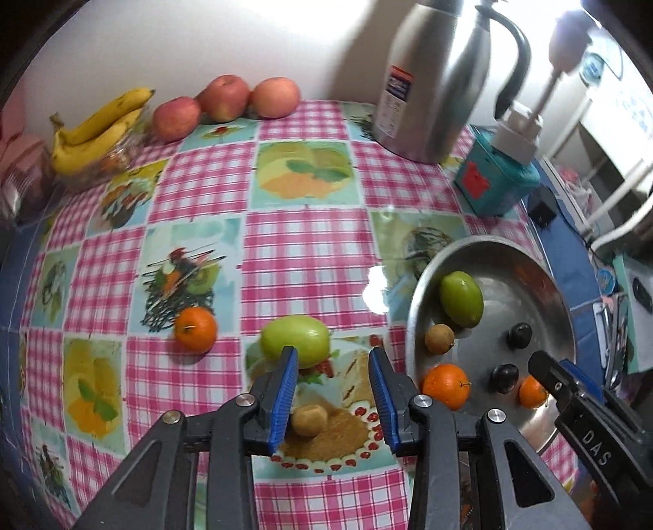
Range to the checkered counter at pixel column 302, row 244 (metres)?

roughly 0.229 metres

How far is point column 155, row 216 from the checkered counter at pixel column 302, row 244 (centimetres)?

roughly 17.8 centimetres

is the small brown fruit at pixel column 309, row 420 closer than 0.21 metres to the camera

yes

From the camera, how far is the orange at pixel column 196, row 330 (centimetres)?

roughly 16.4 centimetres

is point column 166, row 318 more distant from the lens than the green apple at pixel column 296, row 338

yes

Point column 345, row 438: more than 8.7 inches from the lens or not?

no

